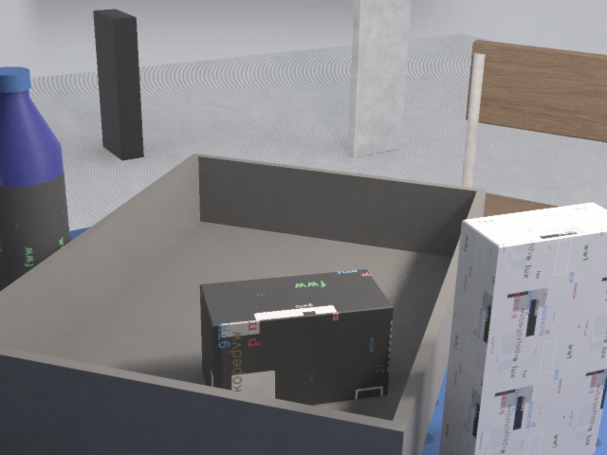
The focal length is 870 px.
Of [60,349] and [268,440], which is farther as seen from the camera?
[60,349]

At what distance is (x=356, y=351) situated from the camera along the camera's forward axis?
608 mm

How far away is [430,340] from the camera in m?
0.561

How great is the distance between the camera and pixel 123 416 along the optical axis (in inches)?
20.77

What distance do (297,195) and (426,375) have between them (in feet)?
1.208

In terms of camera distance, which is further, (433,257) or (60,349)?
(433,257)

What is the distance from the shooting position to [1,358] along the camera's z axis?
540 mm

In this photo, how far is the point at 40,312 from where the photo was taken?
652 mm

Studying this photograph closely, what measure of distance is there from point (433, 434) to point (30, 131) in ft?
1.231

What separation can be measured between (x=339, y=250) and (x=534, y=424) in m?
0.365

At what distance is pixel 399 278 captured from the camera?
80.7 cm

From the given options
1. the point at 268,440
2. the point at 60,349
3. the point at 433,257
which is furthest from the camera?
the point at 433,257

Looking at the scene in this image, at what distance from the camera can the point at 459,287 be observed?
0.509 m

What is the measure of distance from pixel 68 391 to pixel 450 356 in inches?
9.15

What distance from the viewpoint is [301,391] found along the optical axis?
24.01 inches

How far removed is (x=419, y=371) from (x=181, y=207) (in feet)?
1.340

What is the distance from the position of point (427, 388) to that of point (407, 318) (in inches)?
7.21

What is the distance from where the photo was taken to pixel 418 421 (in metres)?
0.535

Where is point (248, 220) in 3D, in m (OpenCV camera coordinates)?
(-0.056, -0.007, 0.905)

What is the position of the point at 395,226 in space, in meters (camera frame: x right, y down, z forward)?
(0.091, -0.001, 0.857)

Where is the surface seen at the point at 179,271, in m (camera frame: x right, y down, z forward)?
(-0.114, 0.041, 0.812)

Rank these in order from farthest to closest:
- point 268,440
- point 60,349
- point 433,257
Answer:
1. point 433,257
2. point 60,349
3. point 268,440
